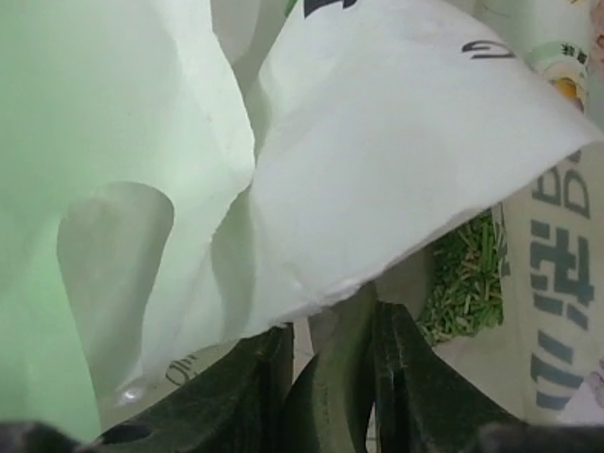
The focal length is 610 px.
| the point at [180, 252] ↔ the point at [415, 28] distance (inches) | 2.3 |
| the point at [415, 28] depth estimate (inches) | 4.1 |
| distance from camera to the point at [180, 252] (inches) | 4.5 |
| depth to the point at [351, 183] (inches) | 3.8 |
